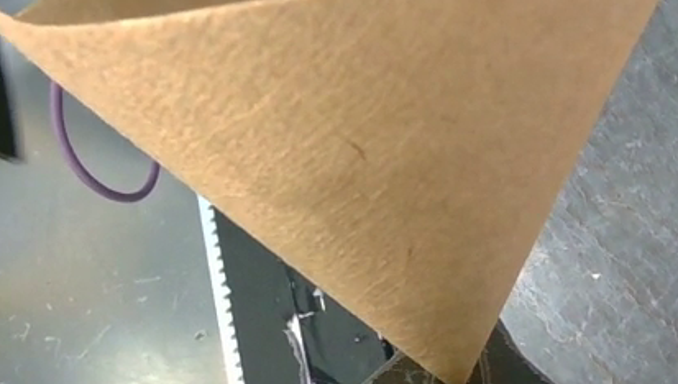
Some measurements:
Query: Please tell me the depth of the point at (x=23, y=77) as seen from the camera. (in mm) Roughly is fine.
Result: 748 mm.
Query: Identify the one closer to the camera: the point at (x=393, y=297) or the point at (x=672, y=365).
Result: The point at (x=393, y=297).
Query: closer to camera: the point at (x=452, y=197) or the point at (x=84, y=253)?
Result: The point at (x=452, y=197).
